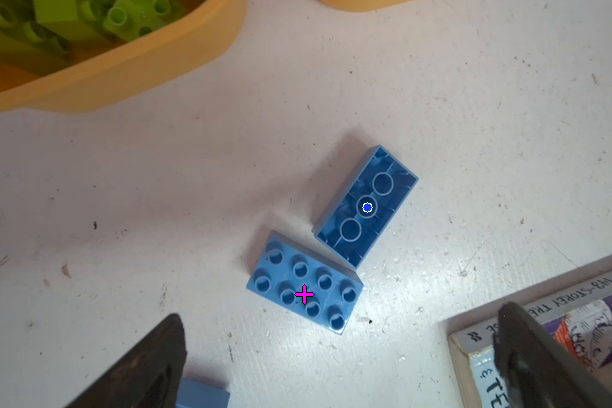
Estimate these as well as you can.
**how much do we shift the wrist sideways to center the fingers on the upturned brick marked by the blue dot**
31 mm to the right

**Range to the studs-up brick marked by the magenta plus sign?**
170 mm

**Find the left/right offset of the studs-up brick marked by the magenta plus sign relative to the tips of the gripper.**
6 mm to the left

